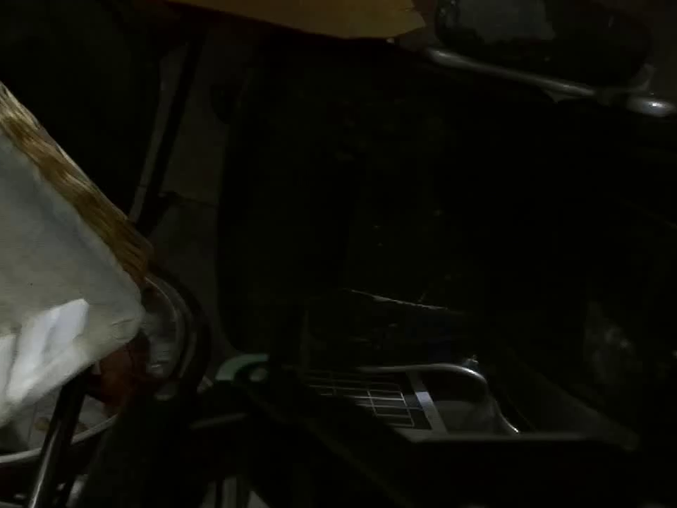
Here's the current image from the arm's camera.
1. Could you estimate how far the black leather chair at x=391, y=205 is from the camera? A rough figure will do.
That's 84 centimeters.
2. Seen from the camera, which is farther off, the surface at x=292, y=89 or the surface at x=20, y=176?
The surface at x=292, y=89 is the farther one.
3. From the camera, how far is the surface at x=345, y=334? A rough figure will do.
Roughly 95 centimeters from the viewpoint.
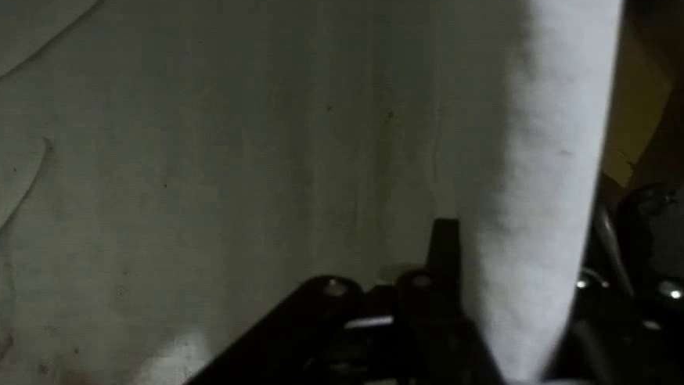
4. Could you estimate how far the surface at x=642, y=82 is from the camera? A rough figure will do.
That's 83 centimeters.
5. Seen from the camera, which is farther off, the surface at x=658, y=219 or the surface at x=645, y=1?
The surface at x=645, y=1 is the farther one.
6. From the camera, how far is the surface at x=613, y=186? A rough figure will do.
Roughly 61 centimeters from the viewpoint.
